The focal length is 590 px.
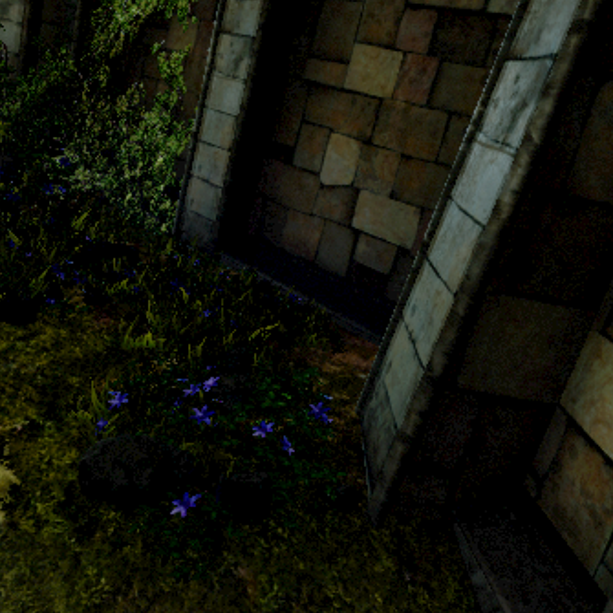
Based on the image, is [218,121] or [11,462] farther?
[218,121]

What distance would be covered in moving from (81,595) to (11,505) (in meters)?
0.57

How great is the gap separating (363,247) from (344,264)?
0.27 m

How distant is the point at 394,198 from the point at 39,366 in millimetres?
3191

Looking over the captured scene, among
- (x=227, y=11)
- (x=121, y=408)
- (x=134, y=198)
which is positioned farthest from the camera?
(x=134, y=198)

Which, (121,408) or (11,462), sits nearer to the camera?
(11,462)

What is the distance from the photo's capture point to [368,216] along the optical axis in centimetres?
547

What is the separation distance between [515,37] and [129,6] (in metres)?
5.90

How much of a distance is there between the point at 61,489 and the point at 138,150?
5855 millimetres

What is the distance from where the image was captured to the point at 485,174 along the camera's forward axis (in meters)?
2.89

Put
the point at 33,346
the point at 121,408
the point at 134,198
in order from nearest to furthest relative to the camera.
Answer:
the point at 121,408 → the point at 33,346 → the point at 134,198

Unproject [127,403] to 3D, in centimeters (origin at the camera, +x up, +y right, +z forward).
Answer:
(-51, -99, 341)

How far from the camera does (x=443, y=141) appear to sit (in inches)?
193

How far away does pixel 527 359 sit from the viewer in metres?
2.97

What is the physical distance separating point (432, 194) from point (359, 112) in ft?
3.77

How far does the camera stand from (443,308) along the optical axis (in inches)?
117

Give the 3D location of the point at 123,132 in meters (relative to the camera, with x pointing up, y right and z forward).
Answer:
(2.27, -2.32, 7.32)

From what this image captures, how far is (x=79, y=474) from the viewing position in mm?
2882

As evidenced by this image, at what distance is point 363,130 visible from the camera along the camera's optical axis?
5.42 m

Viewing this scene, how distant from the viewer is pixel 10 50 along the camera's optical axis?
738 centimetres

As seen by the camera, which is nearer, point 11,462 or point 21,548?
point 21,548

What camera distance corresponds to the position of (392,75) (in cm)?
516

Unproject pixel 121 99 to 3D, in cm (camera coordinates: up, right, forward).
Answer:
(283, -247, 766)
